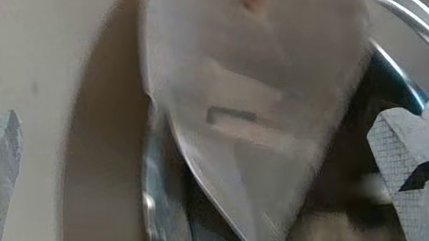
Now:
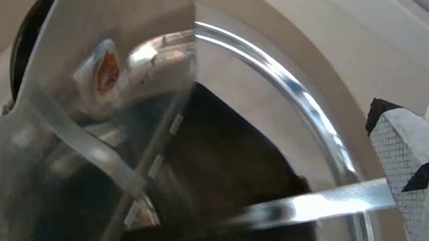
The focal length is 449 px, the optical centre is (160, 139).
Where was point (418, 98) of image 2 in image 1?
out of view
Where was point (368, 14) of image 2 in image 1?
out of view
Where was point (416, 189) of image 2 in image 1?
on the gripper
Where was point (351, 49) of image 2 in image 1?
out of view
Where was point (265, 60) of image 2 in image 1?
out of view
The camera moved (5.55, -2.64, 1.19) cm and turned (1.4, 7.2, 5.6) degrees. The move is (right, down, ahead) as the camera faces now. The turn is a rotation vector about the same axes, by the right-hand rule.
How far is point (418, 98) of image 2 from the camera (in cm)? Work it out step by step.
Match in image 1: out of view, so can't triangulate
Depth by eye ≈ 34.6 cm
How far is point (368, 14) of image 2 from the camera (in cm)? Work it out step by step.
Match in image 1: out of view, so can't triangulate
Depth by eye ≈ 31.7 cm
